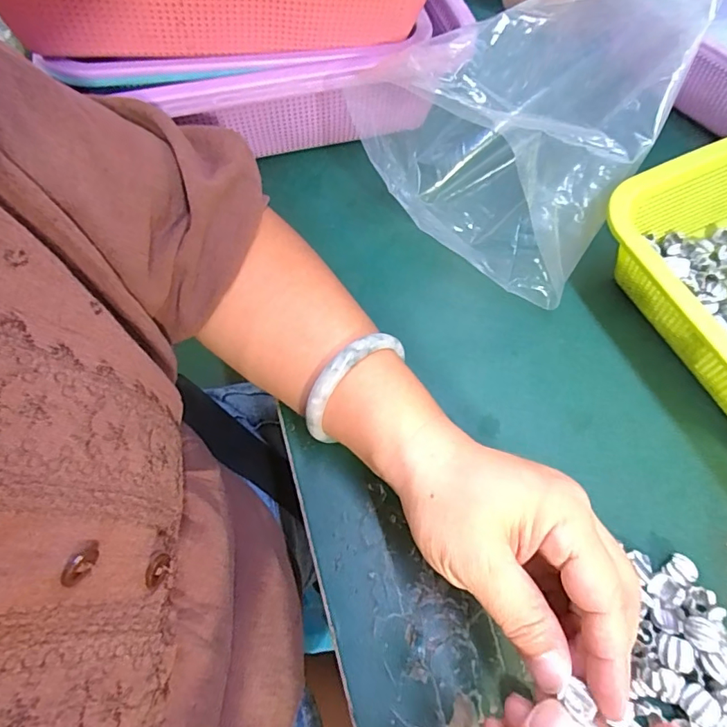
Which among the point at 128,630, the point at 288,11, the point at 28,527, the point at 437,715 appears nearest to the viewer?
the point at 28,527

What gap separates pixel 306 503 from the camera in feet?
0.937

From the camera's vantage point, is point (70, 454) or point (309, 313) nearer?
point (70, 454)

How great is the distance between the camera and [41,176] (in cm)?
18.2

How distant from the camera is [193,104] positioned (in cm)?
30.9

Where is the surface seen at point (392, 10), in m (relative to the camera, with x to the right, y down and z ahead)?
(0.021, -0.237, 0.307)

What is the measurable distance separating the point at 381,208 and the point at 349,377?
18.2 cm

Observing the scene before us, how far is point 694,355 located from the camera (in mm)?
295

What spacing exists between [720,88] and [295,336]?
418mm

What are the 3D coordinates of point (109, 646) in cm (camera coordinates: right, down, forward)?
(-8.7, 9.6, 18.1)

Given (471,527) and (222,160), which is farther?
(222,160)

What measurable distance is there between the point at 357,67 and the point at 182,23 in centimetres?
11.0

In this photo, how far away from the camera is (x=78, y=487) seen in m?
0.170

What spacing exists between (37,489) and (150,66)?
27.0 centimetres

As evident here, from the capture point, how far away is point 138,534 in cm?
19.0

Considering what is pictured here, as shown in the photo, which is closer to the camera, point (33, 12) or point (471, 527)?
point (471, 527)

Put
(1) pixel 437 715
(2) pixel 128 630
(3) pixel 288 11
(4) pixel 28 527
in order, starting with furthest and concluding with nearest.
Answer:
(3) pixel 288 11 > (1) pixel 437 715 > (2) pixel 128 630 > (4) pixel 28 527

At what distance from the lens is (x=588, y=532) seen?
0.191 metres

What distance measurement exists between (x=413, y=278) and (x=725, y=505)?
23.7cm

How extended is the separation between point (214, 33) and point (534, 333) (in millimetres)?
285

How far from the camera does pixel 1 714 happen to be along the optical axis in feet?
0.499

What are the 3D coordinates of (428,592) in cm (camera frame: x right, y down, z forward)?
(3.6, 11.9, 26.4)

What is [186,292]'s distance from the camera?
0.862 feet
